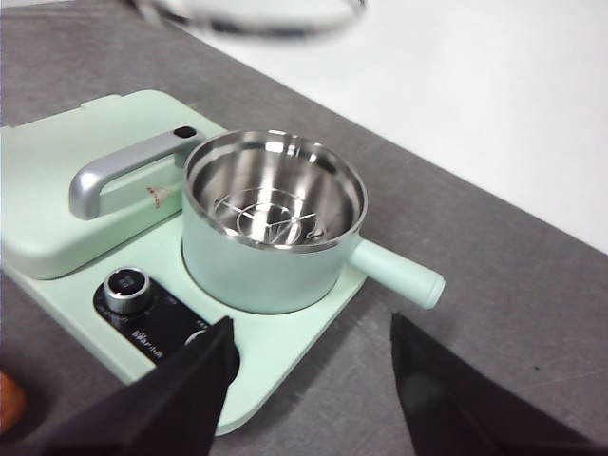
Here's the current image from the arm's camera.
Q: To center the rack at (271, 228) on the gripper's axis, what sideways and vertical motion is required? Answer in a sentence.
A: Move the gripper 3.9 cm to the left and 7.5 cm down.
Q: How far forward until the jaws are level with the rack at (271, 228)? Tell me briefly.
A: About 27.1 cm.
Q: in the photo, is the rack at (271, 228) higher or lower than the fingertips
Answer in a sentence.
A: The rack at (271, 228) is higher in the photo.
